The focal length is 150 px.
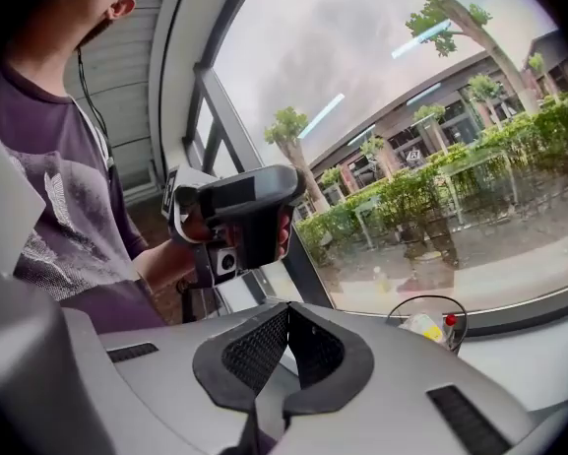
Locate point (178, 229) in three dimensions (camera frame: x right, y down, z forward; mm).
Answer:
(-107, 2, 133)

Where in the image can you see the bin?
[427,325]

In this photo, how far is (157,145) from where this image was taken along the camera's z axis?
1.35m

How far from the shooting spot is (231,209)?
123 millimetres

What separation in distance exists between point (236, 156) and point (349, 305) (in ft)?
3.33

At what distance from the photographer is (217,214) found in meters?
0.13

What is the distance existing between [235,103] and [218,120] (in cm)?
20.4

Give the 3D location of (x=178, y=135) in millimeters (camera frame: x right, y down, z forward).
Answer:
(-1210, -1065, 1355)

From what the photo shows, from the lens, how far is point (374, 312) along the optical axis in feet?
1.96

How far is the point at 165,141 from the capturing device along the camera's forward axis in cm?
130.3

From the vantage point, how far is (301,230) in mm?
807

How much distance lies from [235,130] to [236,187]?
814 mm

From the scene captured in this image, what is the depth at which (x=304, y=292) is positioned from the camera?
68.9 centimetres

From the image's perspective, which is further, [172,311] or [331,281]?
[172,311]

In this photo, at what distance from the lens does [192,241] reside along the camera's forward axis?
0.14 meters

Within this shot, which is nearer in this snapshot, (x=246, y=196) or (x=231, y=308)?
(x=246, y=196)

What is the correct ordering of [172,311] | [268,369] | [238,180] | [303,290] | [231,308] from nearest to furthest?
[268,369] < [238,180] < [303,290] < [231,308] < [172,311]

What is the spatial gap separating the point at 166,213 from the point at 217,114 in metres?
0.87
